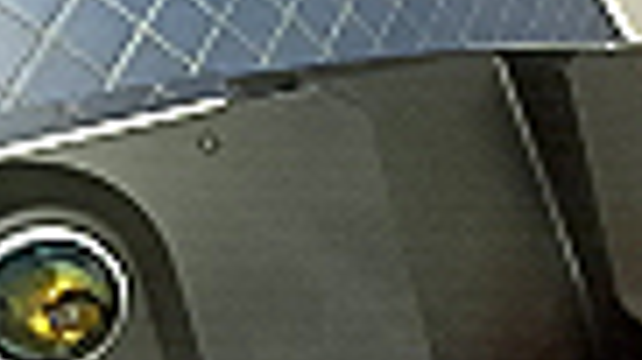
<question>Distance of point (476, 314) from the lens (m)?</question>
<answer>0.398 m</answer>
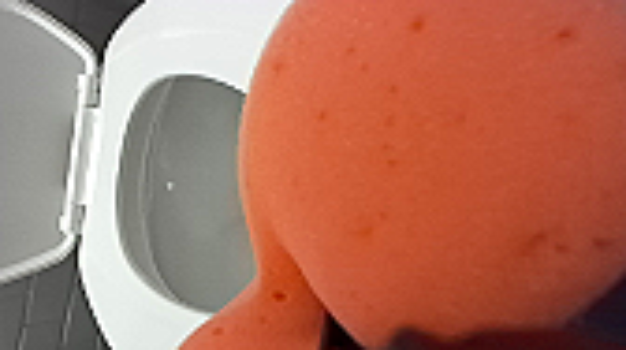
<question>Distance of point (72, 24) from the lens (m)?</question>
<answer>0.605 m</answer>
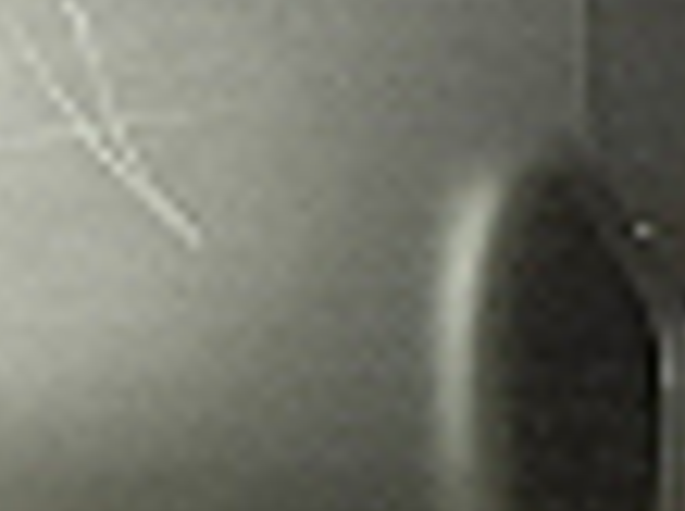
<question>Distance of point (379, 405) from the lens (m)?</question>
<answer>0.260 m</answer>
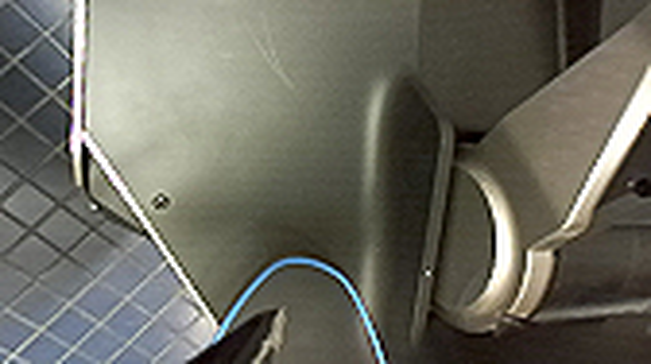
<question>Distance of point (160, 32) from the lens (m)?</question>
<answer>0.210 m</answer>
